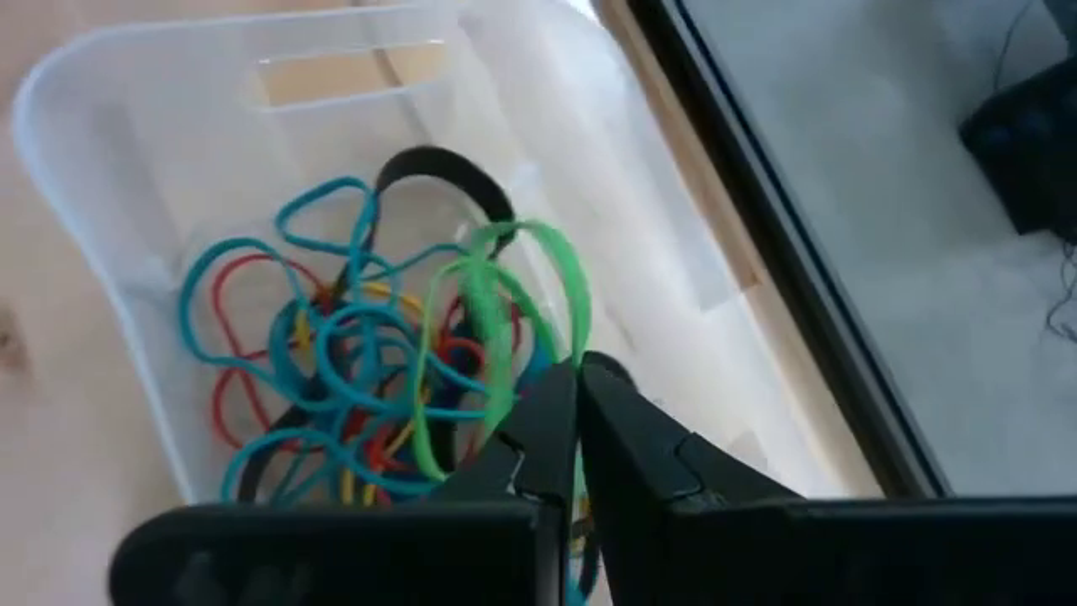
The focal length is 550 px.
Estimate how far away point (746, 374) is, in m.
0.247
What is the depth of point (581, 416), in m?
0.092
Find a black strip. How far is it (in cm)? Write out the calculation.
Pixel: (902, 463)
Opposite edges: (765, 259), (809, 236)
Size in pixels = √((809 − 765)² + (259 − 236)²) = 50 px
Real size ≈ 2.3 cm
Depth = focal length × real size ÷ size in pixels = 550 × 2.3 ÷ 50 = 25.3 cm
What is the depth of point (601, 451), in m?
0.084
